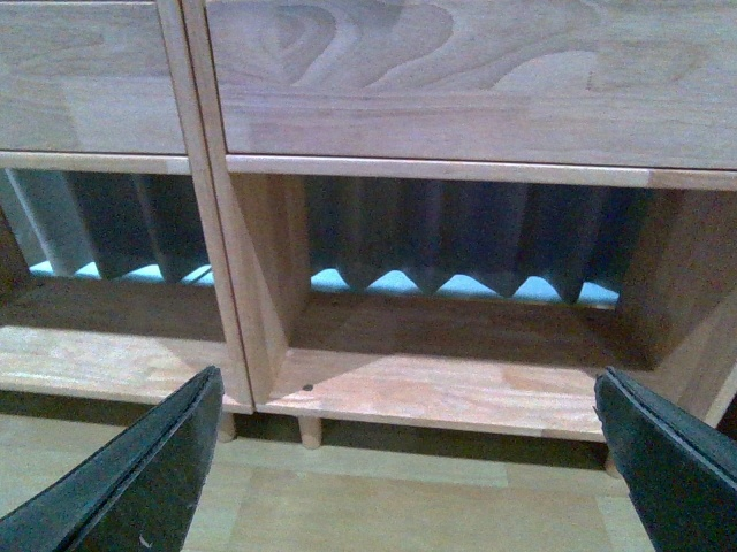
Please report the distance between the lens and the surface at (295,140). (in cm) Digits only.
42.4
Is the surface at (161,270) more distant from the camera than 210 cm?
No
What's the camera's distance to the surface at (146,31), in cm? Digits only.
37.7
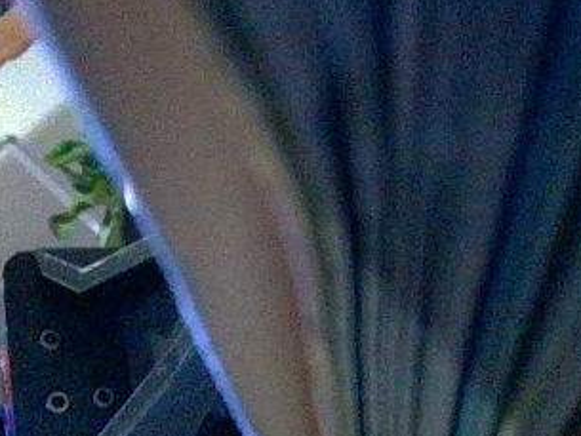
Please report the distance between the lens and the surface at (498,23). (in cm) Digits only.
6.6
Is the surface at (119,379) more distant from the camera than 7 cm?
Yes
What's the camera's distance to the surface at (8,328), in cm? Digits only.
17.7
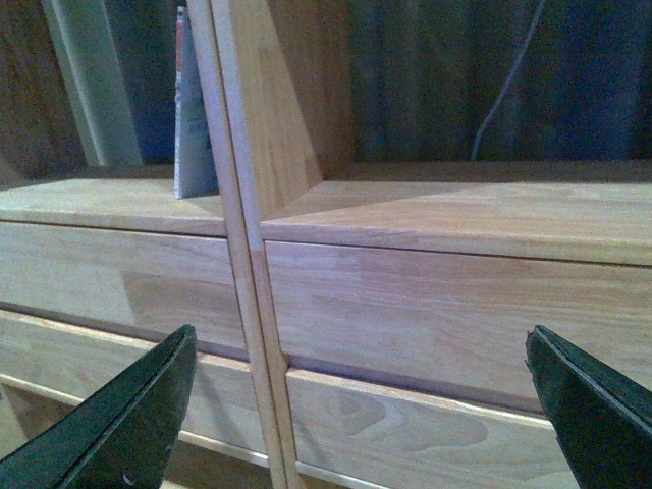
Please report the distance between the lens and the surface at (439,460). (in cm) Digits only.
41.4
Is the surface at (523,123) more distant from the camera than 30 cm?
Yes
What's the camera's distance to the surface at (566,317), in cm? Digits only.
30.8
